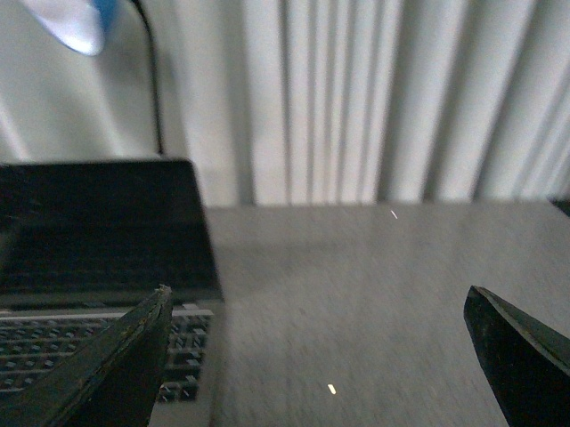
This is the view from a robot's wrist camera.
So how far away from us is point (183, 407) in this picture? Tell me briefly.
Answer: 31.2cm or so.
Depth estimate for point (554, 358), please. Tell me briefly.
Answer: 7.1cm, roughly.
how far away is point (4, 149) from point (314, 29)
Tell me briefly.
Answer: approx 52.2cm
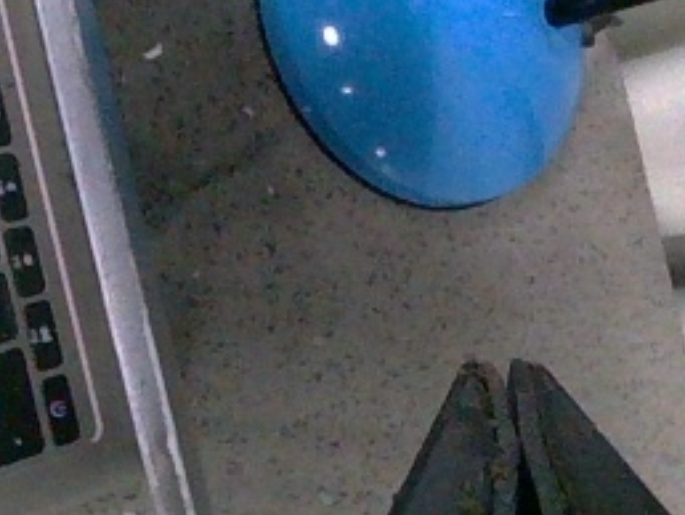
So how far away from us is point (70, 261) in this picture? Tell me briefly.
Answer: 27.2cm or so.
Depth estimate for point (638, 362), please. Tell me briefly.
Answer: 41.1cm, roughly.
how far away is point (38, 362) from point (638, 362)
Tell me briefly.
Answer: approx 24.0cm
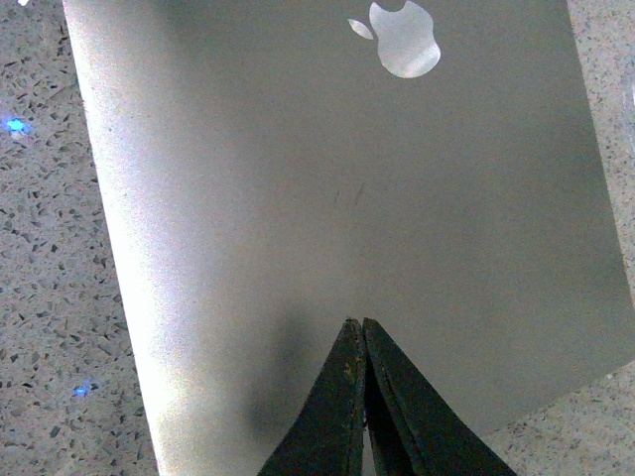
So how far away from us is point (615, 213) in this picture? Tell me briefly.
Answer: 20.8cm or so.
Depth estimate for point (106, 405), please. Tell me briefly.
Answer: 11.3cm, roughly.
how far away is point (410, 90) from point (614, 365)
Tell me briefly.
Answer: approx 15.8cm
